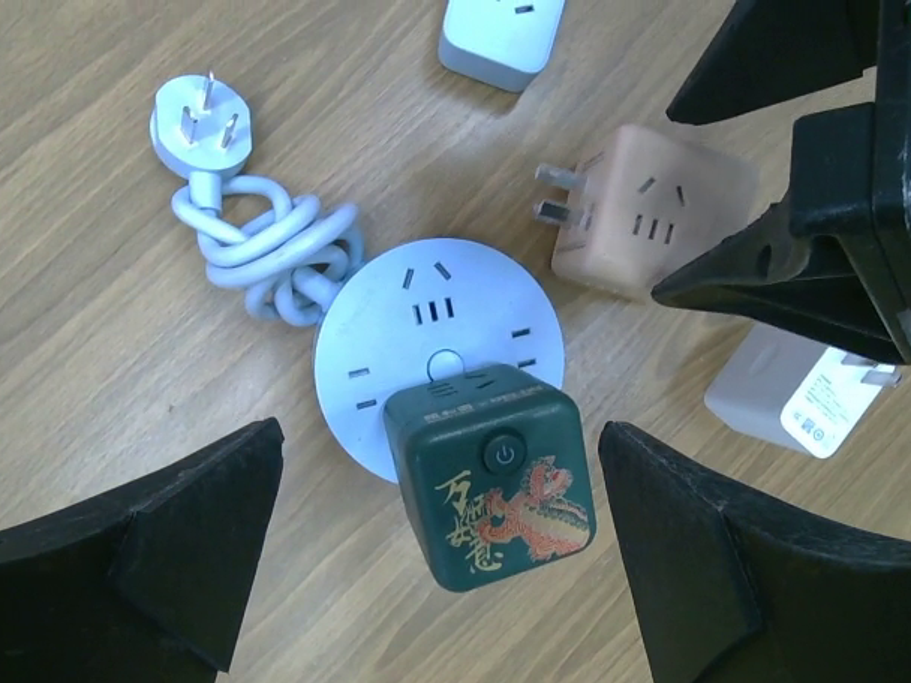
For this frame, decide whether the end effector is aligned with the dark green cube plug adapter at pixel (487, 448) to within 4.1cm.
Answer:
yes
Looking at this frame, should the TCP go left to align with the beige cube adapter at pixel (655, 198)?
Answer:
no
Estimate the distance between the fingertips and the round white socket hub at pixel (441, 307). In centimetres, please. No need to be exact.
Answer:
Something like 9cm.
How far does the TCP still need to travel forward to reach the level of the beige cube adapter at pixel (655, 198)? In centimetres, please. No need to be exact.
Answer:
10cm along the approach axis.
How far is it, along the gripper's heading, from the fingertips to the dark green cube plug adapter at pixel (487, 448)? In centimetres, please. No need to be exact.
Answer:
That'd be 1cm.
